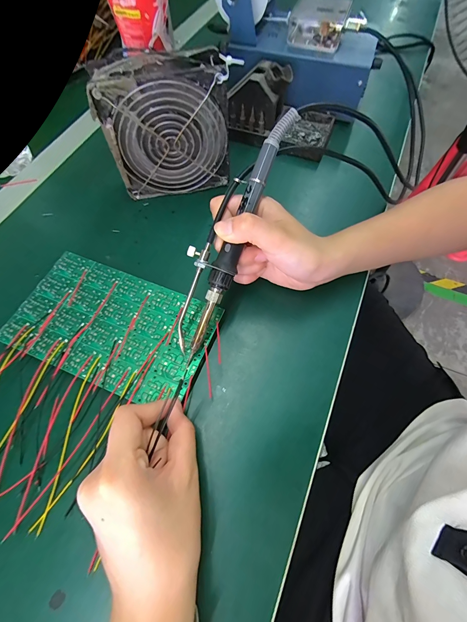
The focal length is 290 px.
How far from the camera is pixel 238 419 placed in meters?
0.237

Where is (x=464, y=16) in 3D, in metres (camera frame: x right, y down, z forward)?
(0.353, -0.450, 0.445)

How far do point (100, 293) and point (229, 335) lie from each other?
0.128 meters

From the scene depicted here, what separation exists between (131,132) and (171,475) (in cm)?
29.4

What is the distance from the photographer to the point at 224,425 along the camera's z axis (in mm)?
235

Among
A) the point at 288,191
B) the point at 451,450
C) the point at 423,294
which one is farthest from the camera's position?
the point at 423,294

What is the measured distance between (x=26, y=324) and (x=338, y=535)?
1.421 ft

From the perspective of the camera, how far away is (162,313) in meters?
0.265

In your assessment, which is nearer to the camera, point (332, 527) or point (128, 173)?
point (128, 173)

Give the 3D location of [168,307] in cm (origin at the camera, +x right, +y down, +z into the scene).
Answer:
(-6.0, -0.3, 26.7)

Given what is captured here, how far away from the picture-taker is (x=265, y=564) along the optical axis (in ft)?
0.653

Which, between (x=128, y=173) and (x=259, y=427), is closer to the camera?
(x=259, y=427)

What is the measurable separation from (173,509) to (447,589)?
169 millimetres

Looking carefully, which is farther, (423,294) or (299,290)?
(423,294)

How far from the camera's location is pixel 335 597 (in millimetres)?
287

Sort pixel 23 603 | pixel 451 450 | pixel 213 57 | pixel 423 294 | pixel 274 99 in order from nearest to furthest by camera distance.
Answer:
pixel 23 603, pixel 451 450, pixel 213 57, pixel 274 99, pixel 423 294

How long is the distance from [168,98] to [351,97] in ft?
0.855

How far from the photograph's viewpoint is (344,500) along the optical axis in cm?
39.2

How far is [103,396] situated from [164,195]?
23.7cm

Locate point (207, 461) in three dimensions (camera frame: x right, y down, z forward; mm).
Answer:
(-20, 115, 223)

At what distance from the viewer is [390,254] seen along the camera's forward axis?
27.9 cm

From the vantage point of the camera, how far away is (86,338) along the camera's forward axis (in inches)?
10.01

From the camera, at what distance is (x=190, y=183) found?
1.130 ft
